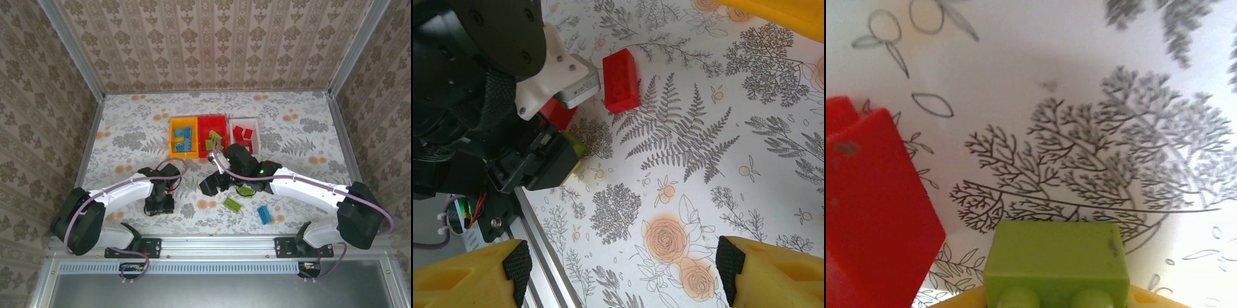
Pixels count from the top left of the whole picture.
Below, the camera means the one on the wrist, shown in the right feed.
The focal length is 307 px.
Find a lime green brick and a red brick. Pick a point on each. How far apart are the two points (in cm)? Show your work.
Lime green brick: at (1058, 267), depth: about 6.9 cm
Red brick: at (857, 228), depth: about 5.7 cm
Offset across the image: about 3.9 cm
Depth offset = 6.9 - 5.7 = 1.2 cm
Distance = sqrt(offset across the image^2 + depth offset^2) = sqrt(3.9^2 + 1.2^2) = 4.1 cm
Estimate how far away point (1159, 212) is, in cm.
8.0
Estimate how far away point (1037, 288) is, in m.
0.069
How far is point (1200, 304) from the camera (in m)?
0.097
